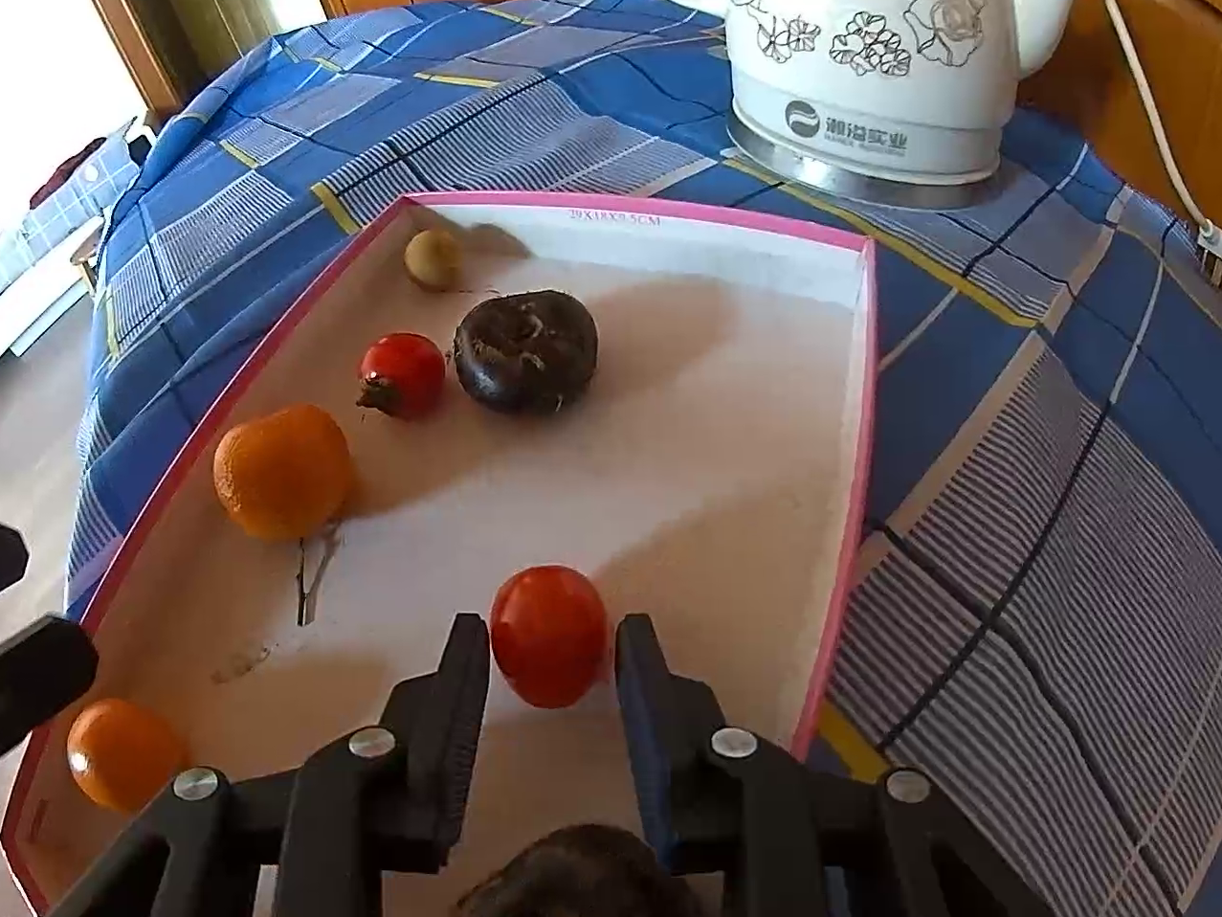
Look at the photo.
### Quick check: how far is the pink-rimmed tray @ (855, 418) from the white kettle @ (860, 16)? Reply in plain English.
The pink-rimmed tray and the white kettle are 0.168 meters apart.

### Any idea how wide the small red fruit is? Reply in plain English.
Edge to edge, the small red fruit spans 0.028 meters.

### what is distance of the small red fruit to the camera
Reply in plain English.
The small red fruit appears at a camera distance of 0.174 meters.

